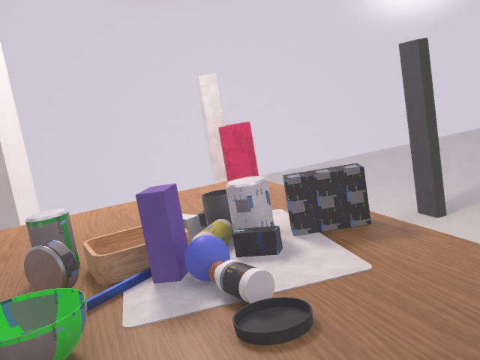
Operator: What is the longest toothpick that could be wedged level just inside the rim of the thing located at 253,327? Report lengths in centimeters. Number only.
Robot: 9
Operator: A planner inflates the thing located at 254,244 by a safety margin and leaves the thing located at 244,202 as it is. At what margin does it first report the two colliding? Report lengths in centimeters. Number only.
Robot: 2
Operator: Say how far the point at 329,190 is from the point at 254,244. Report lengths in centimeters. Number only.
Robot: 17
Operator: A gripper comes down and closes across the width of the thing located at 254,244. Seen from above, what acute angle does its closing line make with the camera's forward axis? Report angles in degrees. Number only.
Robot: 17
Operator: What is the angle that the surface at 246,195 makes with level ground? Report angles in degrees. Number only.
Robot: 90
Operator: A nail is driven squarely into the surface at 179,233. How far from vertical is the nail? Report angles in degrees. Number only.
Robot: 90
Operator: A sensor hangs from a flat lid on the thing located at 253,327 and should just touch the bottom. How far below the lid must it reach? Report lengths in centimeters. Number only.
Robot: 1
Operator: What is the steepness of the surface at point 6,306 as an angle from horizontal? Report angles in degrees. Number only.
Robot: 85
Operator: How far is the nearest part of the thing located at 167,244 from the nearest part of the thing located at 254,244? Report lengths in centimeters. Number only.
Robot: 7
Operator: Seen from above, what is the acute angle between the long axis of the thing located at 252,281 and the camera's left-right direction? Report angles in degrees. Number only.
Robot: 57
